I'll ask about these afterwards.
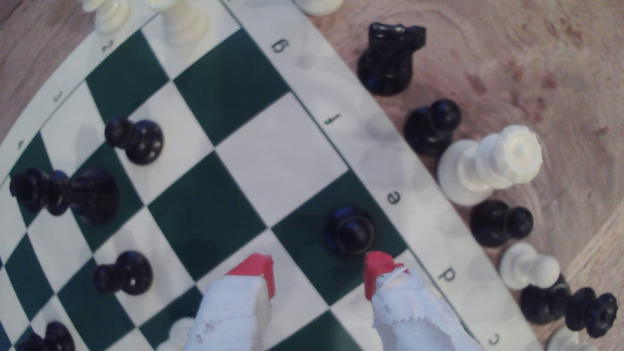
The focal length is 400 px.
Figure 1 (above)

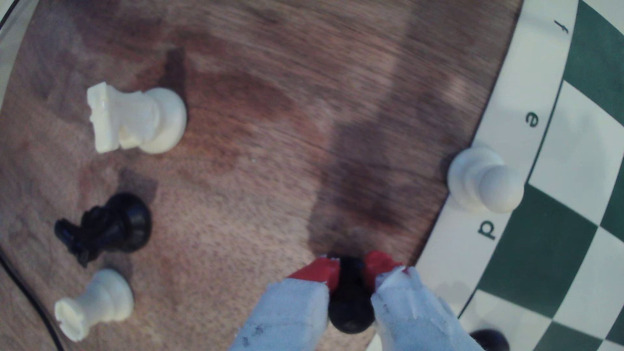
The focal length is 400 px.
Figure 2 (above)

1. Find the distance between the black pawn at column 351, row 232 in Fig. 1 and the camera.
12.0 centimeters
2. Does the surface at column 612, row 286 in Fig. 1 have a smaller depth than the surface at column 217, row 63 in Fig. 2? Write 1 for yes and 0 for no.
0
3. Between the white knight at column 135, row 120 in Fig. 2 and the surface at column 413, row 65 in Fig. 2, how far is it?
8.2 centimeters
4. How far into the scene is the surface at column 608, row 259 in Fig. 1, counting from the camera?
14.5 centimeters
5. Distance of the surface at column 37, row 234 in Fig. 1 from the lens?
14.7 centimeters
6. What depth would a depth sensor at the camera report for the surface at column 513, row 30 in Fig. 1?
15.7 centimeters
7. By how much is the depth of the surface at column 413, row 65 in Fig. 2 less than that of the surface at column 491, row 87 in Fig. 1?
4.2 centimeters
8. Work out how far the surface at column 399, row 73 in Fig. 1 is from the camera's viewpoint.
14.0 centimeters
